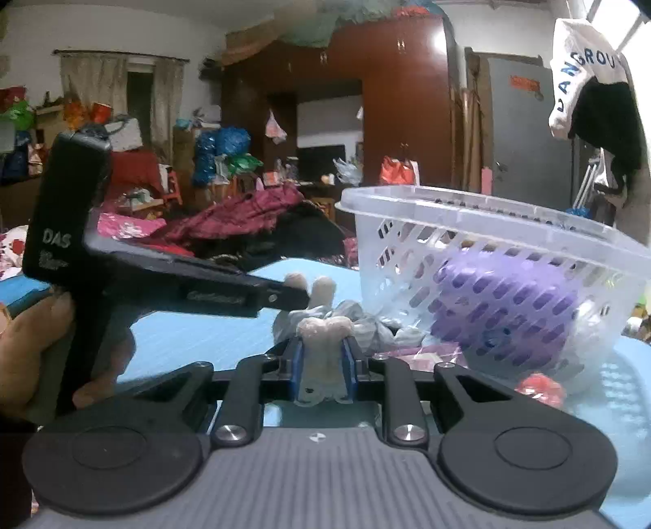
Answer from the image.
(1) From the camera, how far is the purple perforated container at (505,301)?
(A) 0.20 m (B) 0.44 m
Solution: A
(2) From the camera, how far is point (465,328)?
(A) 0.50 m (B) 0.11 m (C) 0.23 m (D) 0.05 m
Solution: C
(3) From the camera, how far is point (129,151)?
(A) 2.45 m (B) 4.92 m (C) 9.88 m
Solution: A
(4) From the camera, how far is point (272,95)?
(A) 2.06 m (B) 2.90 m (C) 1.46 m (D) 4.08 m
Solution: B
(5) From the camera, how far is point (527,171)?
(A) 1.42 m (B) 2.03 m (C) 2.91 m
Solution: B
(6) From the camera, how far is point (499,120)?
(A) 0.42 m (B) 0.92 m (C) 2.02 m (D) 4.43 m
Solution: C
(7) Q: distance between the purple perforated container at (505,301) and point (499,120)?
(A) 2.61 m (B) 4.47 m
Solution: A
